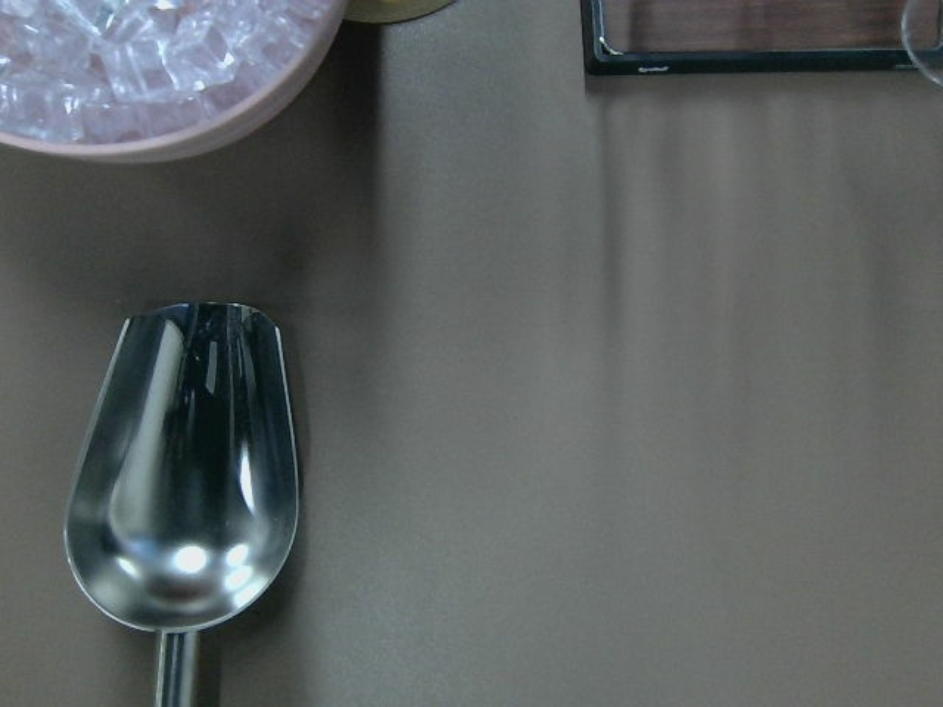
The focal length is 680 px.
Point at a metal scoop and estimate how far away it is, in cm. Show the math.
Pixel: (181, 519)
Endpoints: (148, 629), (243, 307)
Span in pixels = √((243 − 148)² + (629 − 307)²) = 336 px
True span ≈ 14.8 cm
Distance = focal length × true span ÷ span in pixels = 680 × 14.8 ÷ 336 = 30.0 cm
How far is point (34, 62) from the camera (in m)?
0.263
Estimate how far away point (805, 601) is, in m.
0.362
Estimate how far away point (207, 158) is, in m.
0.336
